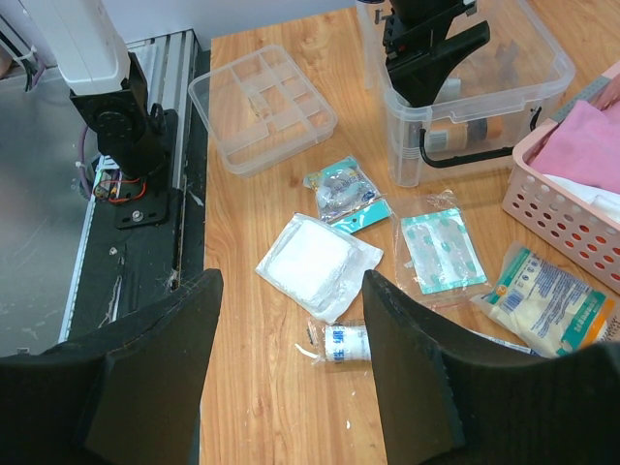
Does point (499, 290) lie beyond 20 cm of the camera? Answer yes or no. yes
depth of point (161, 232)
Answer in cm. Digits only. 46.5
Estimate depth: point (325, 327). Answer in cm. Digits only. 35.2
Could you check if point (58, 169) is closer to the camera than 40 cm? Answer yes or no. no
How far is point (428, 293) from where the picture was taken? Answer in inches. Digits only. 14.7
